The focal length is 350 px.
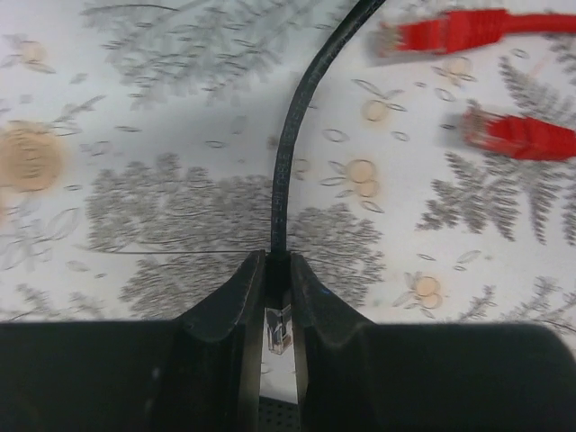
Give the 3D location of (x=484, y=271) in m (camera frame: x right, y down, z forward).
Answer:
(0.088, 0.023, 0.152)

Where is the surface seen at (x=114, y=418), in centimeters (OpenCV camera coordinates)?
(-1.4, 1.6, 2.8)

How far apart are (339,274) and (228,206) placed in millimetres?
57

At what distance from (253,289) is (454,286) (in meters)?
0.100

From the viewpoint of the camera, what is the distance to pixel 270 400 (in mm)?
168

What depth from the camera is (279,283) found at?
142 millimetres

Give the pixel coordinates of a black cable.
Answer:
(286, 153)

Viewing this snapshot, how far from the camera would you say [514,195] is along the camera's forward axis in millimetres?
143

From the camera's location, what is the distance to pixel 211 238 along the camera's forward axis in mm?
155

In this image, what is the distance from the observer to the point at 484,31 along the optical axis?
0.120 metres

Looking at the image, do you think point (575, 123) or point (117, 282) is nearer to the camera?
point (575, 123)

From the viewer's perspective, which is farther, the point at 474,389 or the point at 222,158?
the point at 222,158

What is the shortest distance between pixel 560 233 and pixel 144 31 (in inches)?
7.33

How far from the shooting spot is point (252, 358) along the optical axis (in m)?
0.084

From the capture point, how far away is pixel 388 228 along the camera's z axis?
5.88 inches

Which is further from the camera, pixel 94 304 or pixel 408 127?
pixel 94 304

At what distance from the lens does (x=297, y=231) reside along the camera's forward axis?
5.99 inches

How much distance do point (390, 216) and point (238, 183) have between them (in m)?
0.065
